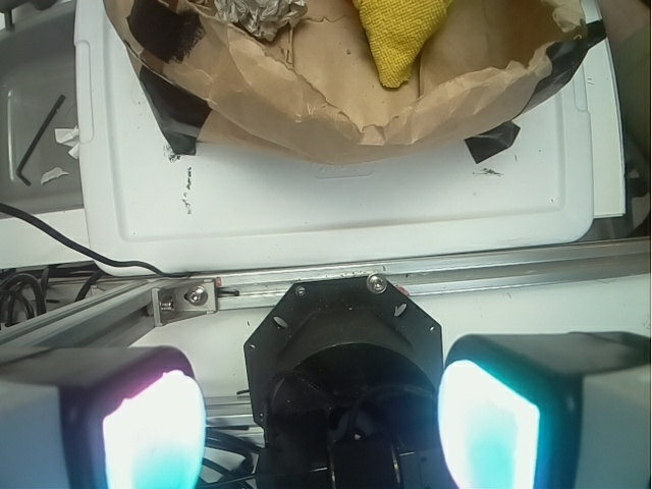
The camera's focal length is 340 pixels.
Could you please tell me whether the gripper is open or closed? It is open.
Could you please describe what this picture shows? A robot's gripper with two glowing fingers is in front of a white plastic lid, on which sits an open brown paper bag holding a yellow textured item and some crumpled silvery material.
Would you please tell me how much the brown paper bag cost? I'm sorry, but I can't tell the bag's price from the photo.
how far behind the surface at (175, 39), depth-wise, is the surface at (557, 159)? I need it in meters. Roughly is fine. My estimate is 0.12 m.
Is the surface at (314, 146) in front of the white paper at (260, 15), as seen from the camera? yes
